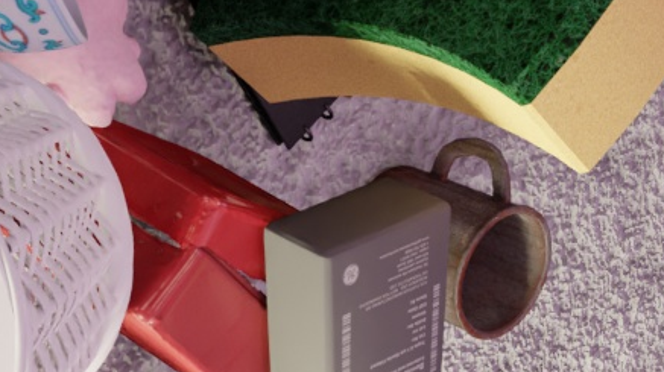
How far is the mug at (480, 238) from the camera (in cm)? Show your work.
Opposite edges: (439, 151), (523, 318)
Actual span: about 12.2 cm
Span in the image = sqrt((523 - 439)^2 + (318 - 151)^2) = 187 px
Focal length: about 1390 px
Distance = focal length * actual span / span in the image = 1390 * 12.2 / 187 = 90.7 cm
